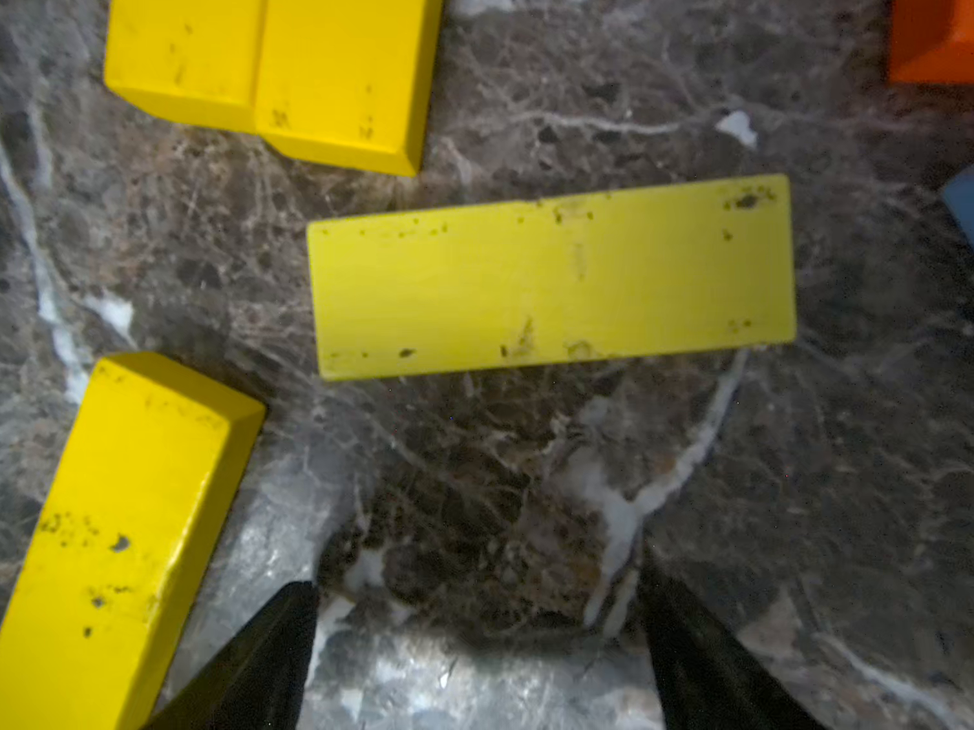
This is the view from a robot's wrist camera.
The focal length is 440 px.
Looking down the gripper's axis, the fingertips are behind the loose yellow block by 16 millimetres.
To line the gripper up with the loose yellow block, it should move 14 millimetres right and 63 millimetres up.
